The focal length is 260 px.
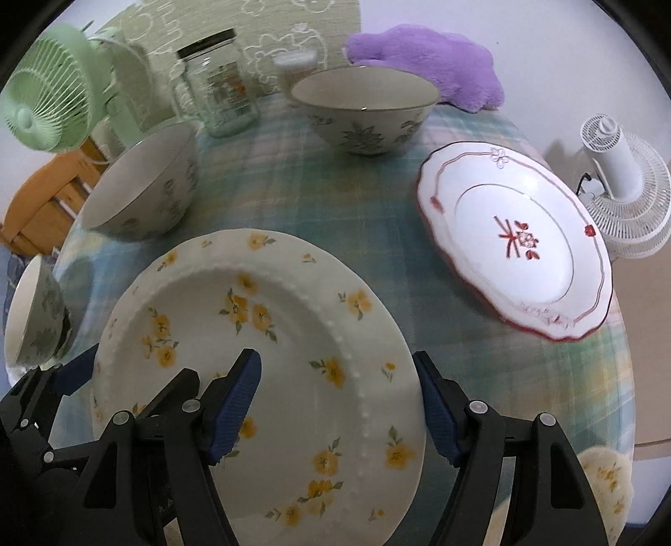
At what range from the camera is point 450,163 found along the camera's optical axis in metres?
0.167

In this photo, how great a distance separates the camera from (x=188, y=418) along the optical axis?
65 mm

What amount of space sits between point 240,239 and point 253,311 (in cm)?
3.9

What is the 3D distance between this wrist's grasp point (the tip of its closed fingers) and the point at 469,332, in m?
0.082

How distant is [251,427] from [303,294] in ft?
0.258

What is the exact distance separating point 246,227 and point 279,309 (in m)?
0.097

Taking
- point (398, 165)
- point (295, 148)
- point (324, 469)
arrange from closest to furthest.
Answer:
point (324, 469) < point (398, 165) < point (295, 148)

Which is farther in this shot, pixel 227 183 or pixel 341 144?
pixel 227 183

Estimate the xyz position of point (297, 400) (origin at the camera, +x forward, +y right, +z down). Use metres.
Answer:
(0.120, -0.018, 0.056)

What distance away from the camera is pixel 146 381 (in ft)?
0.408

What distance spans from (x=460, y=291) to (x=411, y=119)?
12.6 cm

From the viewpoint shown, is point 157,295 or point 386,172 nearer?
point 157,295

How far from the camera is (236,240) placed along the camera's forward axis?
13.2 cm

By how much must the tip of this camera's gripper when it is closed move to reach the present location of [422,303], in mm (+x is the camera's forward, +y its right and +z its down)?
(21, 53, -27)

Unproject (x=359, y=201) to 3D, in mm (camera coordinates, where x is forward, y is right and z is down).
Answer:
(190, 20, -66)

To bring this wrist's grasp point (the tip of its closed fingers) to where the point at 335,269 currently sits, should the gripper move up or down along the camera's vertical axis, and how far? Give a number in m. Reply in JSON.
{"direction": "up", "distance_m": 0.045}

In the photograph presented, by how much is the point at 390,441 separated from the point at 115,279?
26.2 cm

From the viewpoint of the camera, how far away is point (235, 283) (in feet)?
0.423

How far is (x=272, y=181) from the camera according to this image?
212 millimetres

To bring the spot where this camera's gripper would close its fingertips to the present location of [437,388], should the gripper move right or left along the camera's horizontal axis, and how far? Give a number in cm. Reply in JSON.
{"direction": "right", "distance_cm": 3.6}

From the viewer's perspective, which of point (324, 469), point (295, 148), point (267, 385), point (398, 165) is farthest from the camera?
point (295, 148)

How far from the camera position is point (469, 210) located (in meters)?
0.171

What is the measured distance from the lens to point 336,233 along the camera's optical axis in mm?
178

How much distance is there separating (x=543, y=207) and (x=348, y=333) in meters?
0.210

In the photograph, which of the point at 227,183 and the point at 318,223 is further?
the point at 227,183

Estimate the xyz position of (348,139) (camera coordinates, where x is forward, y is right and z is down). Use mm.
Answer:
(172, 11, -112)

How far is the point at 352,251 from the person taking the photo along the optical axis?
171 millimetres
